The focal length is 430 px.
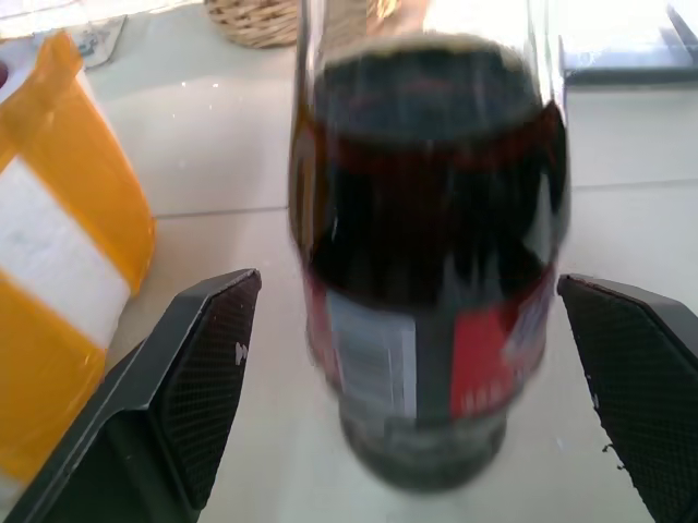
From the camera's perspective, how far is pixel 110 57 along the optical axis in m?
0.417

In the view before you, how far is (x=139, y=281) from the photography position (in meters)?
0.215

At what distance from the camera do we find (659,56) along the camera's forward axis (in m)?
0.296

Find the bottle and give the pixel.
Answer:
(424,272)

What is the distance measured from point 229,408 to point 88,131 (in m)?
0.160

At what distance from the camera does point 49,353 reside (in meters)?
0.155

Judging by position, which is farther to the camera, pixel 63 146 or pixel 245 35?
pixel 245 35

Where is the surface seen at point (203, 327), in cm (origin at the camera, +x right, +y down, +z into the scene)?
(-2.3, 1.1, 7.0)

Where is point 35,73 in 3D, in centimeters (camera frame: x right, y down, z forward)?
(-11.5, -7.0, 15.9)

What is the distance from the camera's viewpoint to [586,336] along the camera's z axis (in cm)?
8.9

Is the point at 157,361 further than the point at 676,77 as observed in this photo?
No

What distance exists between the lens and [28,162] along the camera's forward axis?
0.499 feet

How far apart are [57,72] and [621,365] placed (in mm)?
211

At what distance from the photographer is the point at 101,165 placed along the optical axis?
0.192 metres

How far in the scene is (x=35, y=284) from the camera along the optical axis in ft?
0.493

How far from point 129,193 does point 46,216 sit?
0.056 m

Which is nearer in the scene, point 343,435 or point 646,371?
point 646,371

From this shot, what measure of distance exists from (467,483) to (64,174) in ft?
0.617
